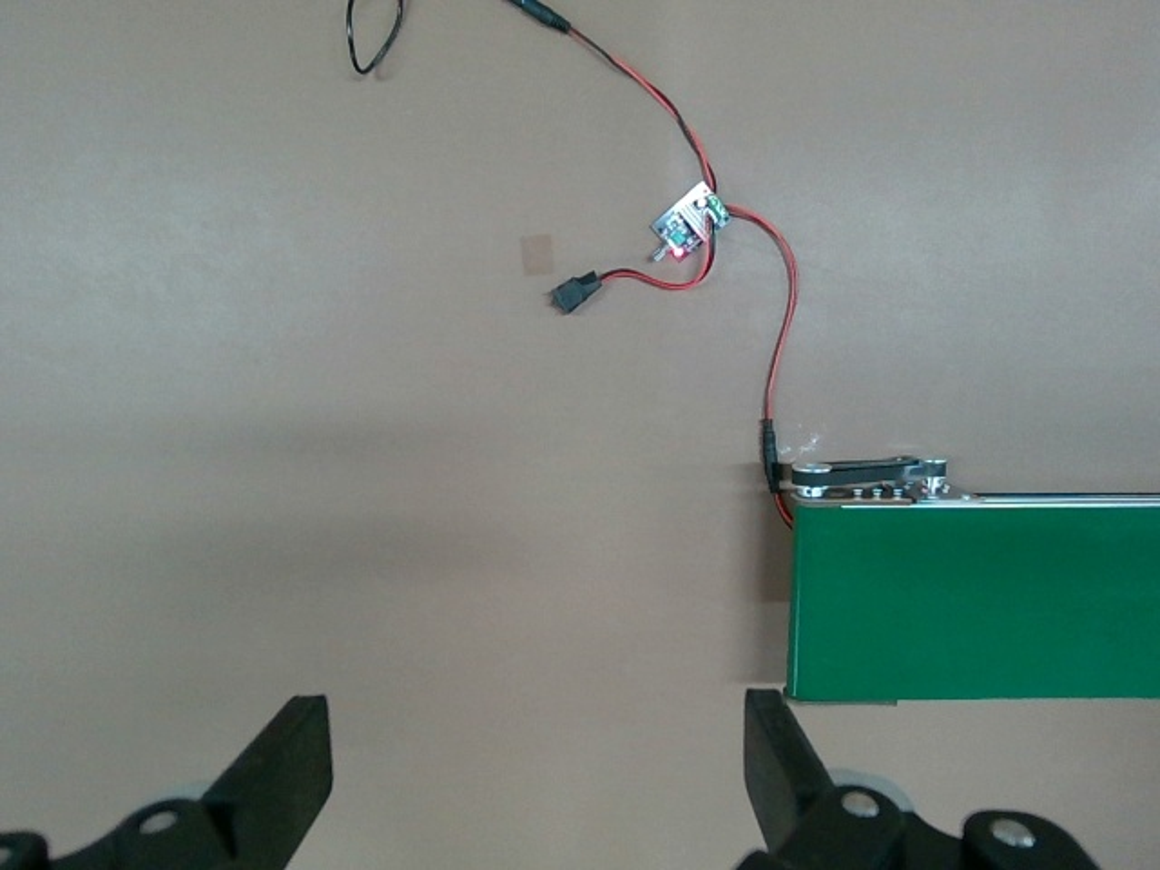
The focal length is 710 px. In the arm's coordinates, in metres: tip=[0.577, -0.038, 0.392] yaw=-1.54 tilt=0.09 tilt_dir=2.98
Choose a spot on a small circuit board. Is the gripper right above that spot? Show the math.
Small circuit board: pixel (698, 212)
Where the gripper would land: (580, 433)
Error right in the picture ≈ 0.092 m
Error up in the picture ≈ 0.166 m
Picture right, in the arm's axes = (cos(yaw), sin(yaw)) = (cos(-1.54), sin(-1.54)) = (0.031, -1.000)
Picture up, in the arm's axes = (-sin(yaw), cos(yaw)) = (1.000, 0.031)
Move = error right × picture right + error up × picture up = 0.092 × (0.031, -1.000) + 0.166 × (1.000, 0.031) = (0.169, -0.087) m
Target = tip + move = (0.577, -0.038) + (0.169, -0.087) = (0.746, -0.125) m
Length of the move = √(0.169² + (-0.087)²) = 0.190 m
Lined up (within 0.02 m)? 0.190 ≥ 0.02, so no
